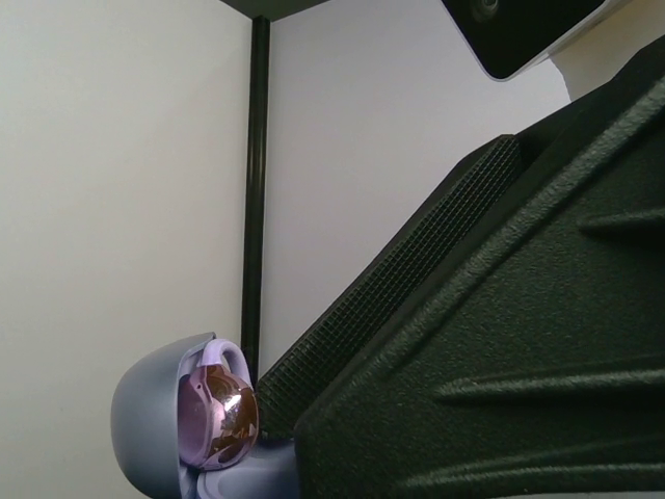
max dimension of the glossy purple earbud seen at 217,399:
1 inch
